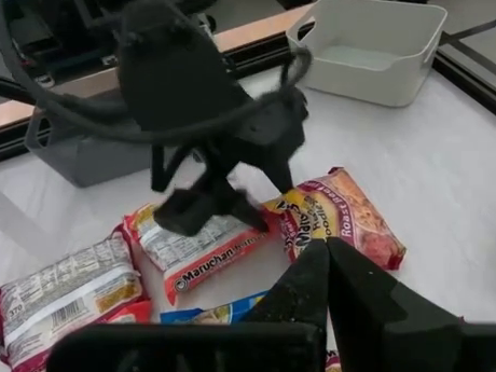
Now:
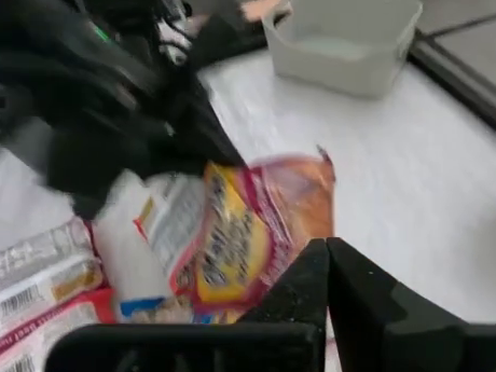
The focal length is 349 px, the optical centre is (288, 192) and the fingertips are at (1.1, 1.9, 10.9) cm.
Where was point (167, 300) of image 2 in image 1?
[205, 311]
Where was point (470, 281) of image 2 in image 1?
out of view
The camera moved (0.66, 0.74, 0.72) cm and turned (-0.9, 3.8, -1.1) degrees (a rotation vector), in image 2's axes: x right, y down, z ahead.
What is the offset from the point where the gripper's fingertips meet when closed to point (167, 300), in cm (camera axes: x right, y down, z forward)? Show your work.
In image 1: (205, 311)
Lens distortion: small, but there's too little parallax to triangulate reliably
Estimated depth ~ 28.5 cm
Right of the camera = (x - centre x) * depth / focal length = (167 - 288) * 28.5 / 349 = -9.9 cm
Down from the camera = (y - centre y) * depth / focal length = (300 - 192) * 28.5 / 349 = 8.8 cm
From the fingertips = (right, down, depth) - fingertips = (-9.9, 8.8, 28.5) - (1.1, 1.9, 10.9) = (-11.0, 6.9, 17.6) cm
Would closing now pinch that exact spot? no
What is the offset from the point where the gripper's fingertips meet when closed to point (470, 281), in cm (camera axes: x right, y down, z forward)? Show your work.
In image 1: out of view, so can't triangulate
Estimated depth ~ 31.0 cm
Right of the camera ~ 16.3 cm
Down from the camera ~ 8.1 cm
From the fingertips = (right, down, depth) - fingertips = (16.3, 8.1, 31.0) - (1.1, 1.9, 10.9) = (15.2, 6.2, 20.1) cm
Would closing now pinch that exact spot? no
